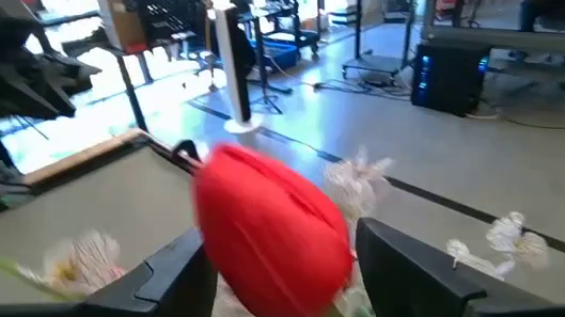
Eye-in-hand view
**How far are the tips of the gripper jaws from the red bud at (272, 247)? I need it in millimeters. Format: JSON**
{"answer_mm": 24}

